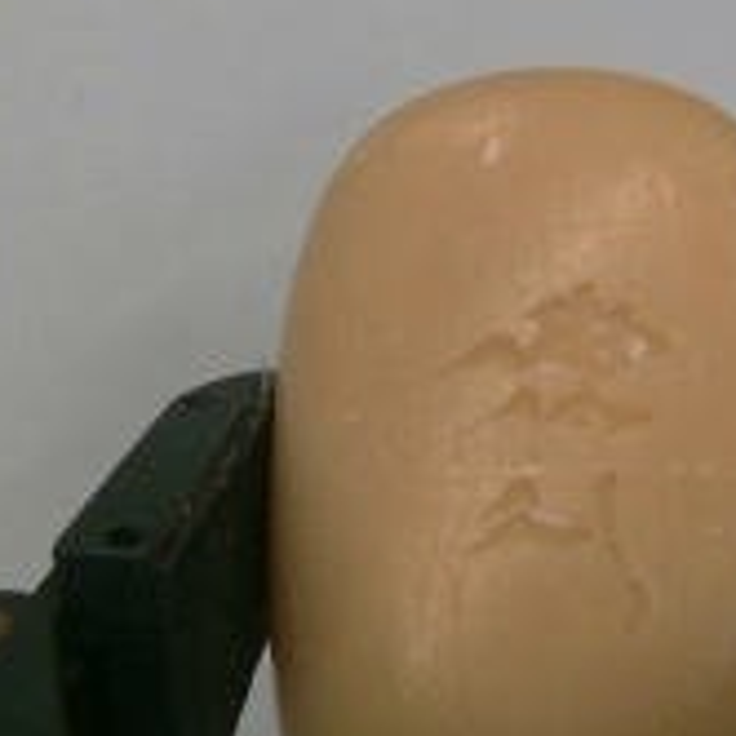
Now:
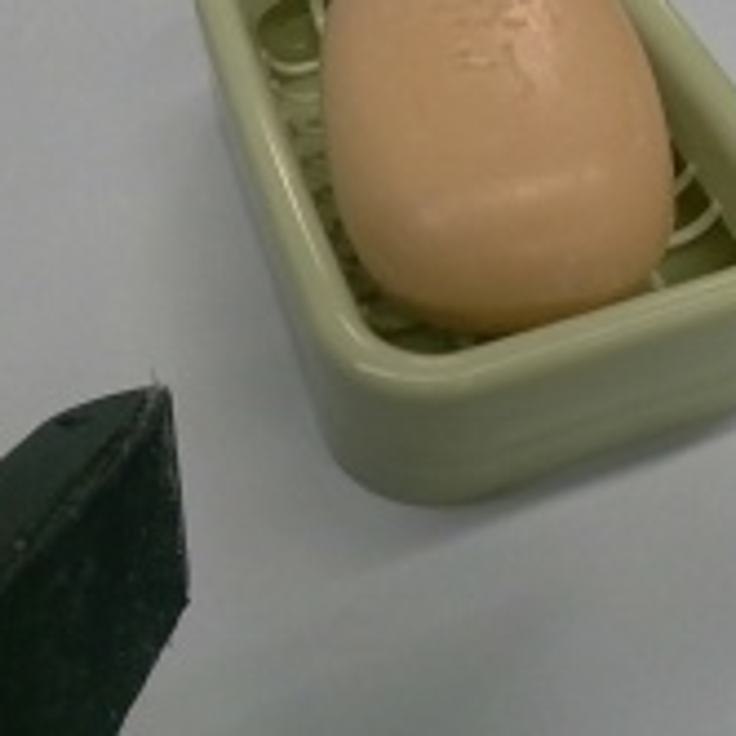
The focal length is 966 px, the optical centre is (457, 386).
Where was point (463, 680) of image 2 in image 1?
out of view
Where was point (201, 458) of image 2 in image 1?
out of view
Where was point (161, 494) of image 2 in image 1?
on the gripper
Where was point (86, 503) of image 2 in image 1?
on the gripper
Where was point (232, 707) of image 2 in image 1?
out of view
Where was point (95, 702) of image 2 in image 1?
on the gripper
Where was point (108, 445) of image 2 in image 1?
on the gripper
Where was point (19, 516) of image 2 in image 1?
on the gripper
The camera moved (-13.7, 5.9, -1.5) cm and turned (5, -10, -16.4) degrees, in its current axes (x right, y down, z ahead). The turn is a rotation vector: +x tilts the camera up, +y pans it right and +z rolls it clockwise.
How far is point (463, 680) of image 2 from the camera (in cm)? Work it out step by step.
In image 1: out of view, so can't triangulate
Estimated depth ≈ 14.8 cm
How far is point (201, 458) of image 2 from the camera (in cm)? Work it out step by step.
In image 1: out of view, so can't triangulate
Estimated depth ≈ 16.9 cm
